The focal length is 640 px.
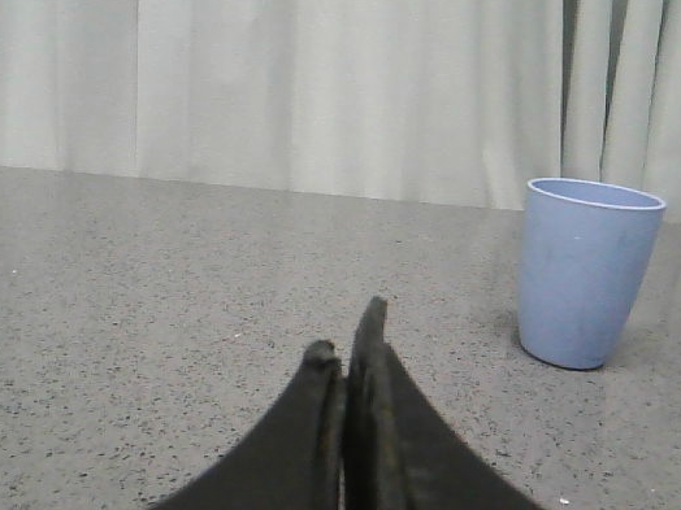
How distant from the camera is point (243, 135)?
0.765 metres

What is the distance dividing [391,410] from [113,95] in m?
0.734

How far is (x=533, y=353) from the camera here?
398mm

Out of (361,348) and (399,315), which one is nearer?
(361,348)

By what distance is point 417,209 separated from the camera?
0.760 metres

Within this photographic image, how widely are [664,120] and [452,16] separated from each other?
29.7 cm

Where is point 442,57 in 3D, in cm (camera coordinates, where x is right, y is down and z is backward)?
(11.9, -23.1, -74.0)

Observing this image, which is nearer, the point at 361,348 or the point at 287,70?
the point at 361,348

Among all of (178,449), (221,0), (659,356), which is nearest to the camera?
(178,449)

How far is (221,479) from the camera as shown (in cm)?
7.3

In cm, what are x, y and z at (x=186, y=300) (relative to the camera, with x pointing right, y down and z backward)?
(-10.4, 3.1, -43.7)

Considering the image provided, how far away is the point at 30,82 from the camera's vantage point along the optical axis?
28.96 inches

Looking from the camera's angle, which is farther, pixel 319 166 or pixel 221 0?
pixel 319 166

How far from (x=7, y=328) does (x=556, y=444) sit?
30.7 cm

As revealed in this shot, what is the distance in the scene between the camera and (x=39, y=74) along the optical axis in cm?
73.2

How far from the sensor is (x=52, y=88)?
29.05 inches

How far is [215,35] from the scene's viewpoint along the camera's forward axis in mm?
726

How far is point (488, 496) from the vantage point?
7.2cm

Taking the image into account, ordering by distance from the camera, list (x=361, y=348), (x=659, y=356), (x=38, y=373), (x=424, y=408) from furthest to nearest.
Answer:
(x=659, y=356), (x=38, y=373), (x=361, y=348), (x=424, y=408)

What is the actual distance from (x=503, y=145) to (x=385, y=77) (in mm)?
169

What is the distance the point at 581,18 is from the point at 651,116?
6.20 inches

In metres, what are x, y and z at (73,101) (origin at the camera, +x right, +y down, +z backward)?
(-0.307, -0.177, -0.743)

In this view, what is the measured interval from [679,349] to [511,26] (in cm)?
44.5
